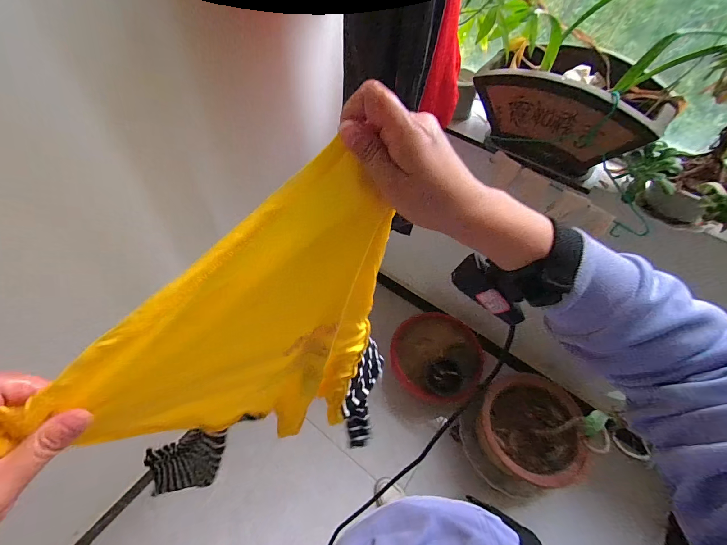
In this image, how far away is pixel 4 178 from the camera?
427 millimetres

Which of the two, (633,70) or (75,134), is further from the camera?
(633,70)

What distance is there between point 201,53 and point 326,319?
1.799 feet

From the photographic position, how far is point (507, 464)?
0.988m

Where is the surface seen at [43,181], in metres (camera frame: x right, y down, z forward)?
(-0.453, -0.129, 0.467)

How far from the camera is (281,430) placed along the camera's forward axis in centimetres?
51.8

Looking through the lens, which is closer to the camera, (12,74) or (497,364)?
(12,74)

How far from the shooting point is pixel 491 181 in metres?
0.878

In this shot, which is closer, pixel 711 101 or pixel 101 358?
pixel 101 358

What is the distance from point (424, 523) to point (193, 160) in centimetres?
67.9

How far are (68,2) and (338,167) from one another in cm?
51.9

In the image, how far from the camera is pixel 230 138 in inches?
26.04

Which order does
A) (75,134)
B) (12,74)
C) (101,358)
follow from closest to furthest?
(101,358) < (12,74) < (75,134)

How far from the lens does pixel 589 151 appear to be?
0.698 metres

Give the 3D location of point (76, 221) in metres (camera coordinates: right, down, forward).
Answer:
(-0.443, -0.078, 0.510)

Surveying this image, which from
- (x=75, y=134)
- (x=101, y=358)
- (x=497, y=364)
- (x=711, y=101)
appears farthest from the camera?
(x=497, y=364)

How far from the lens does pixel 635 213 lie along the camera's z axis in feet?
2.227

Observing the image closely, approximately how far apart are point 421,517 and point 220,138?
0.696m

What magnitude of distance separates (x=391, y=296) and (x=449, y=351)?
40.8 centimetres

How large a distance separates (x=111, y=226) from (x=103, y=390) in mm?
439

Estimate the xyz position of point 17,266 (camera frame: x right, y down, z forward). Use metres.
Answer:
(-0.468, -0.008, 0.446)

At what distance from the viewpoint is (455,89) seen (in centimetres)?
68.4

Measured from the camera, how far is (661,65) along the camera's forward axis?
65.6cm
